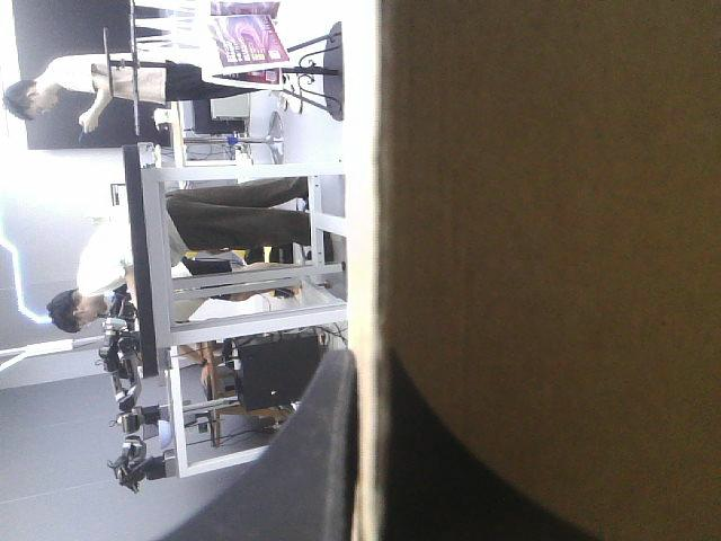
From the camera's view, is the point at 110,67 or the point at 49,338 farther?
the point at 49,338

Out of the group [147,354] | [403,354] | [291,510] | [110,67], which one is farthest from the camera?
[110,67]

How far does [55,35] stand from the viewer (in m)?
3.54

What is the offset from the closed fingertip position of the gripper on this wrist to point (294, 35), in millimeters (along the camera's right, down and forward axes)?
(-355, -1224, 3099)

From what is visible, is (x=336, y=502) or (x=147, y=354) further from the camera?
(x=147, y=354)

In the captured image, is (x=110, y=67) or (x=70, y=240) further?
(x=70, y=240)

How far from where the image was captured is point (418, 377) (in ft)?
0.30

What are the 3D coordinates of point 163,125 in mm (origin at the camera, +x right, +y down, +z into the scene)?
(-1487, -907, 4338)

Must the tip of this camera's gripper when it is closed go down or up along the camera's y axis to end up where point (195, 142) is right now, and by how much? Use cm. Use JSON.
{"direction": "up", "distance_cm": 95.4}

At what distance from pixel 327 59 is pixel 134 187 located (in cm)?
191.0

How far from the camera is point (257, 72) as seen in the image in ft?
9.70

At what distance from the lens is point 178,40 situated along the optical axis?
111.54 inches

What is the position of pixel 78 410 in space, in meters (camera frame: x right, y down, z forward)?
(-2.057, 1.248, 4.170)

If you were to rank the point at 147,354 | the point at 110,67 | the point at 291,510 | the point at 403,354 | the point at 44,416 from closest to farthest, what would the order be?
the point at 291,510 < the point at 403,354 < the point at 147,354 < the point at 110,67 < the point at 44,416

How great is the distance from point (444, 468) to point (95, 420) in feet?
15.06

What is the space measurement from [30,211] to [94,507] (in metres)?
2.09

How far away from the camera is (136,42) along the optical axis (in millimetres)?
2826

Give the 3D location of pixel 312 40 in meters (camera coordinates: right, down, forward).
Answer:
(-0.250, -1.171, 3.229)

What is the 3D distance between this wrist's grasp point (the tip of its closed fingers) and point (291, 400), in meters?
3.92

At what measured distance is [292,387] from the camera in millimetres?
3859

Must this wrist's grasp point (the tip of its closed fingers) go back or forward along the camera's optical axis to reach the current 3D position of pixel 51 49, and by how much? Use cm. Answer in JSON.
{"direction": "forward", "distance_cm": 342.9}

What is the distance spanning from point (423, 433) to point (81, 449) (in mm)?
4366

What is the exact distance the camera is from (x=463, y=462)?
74 mm

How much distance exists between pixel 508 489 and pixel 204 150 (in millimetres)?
5381

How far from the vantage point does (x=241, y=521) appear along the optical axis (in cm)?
6.2

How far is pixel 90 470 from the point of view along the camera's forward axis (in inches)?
141.82

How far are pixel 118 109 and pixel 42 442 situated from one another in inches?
91.25
